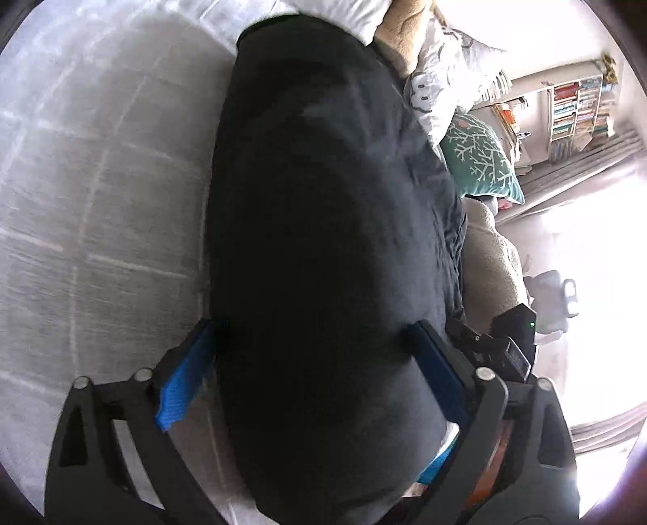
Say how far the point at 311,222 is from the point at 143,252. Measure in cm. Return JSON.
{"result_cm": 9.0}

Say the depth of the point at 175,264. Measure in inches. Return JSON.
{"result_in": 4.8}

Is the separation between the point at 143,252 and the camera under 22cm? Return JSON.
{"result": true}

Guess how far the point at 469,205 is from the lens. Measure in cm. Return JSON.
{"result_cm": 41.0}

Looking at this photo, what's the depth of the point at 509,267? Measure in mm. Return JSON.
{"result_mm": 335}

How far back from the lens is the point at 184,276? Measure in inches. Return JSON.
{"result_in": 5.0}

